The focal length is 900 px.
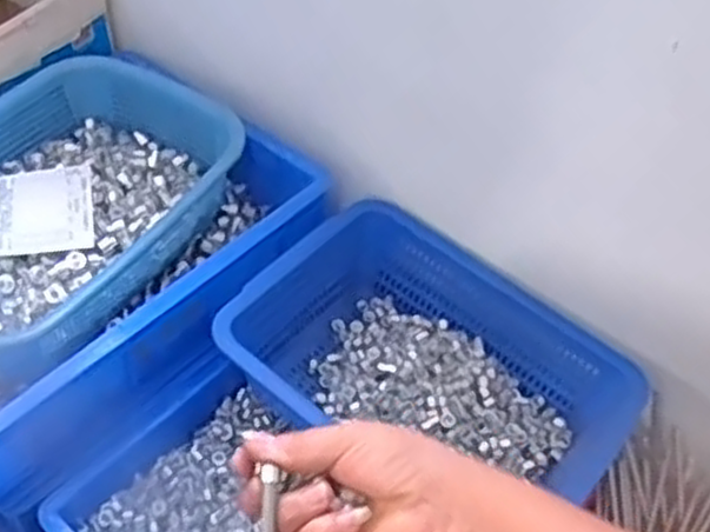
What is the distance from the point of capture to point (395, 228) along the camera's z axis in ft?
2.747

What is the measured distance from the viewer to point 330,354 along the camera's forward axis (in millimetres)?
821

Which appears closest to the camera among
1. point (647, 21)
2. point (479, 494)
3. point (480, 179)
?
point (479, 494)

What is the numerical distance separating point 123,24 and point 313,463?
0.674 m

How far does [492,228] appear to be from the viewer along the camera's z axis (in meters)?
0.810

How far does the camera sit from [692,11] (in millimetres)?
586

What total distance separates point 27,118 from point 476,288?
470 millimetres

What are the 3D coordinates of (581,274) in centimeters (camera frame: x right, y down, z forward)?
(19.0, 0.7, 77.2)

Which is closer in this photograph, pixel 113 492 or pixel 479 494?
pixel 479 494

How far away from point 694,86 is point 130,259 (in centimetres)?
46.0

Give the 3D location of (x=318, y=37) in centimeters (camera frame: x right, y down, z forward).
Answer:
(-3.4, -21.1, 82.5)

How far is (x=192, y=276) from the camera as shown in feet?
2.538

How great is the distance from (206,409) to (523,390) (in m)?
0.287

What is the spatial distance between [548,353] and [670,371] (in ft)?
0.324

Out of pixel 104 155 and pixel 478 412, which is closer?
pixel 478 412

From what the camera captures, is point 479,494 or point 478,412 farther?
point 478,412

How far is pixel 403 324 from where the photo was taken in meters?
0.850

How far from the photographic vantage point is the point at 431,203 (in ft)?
2.755

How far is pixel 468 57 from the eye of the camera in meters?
0.745

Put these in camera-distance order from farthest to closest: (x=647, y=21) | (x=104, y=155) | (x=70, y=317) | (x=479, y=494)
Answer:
(x=104, y=155)
(x=70, y=317)
(x=647, y=21)
(x=479, y=494)

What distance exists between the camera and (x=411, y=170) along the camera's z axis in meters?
0.838

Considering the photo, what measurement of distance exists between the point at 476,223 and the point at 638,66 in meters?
0.223

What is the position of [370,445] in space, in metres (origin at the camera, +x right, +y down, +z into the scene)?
(0.008, 0.093, 0.466)
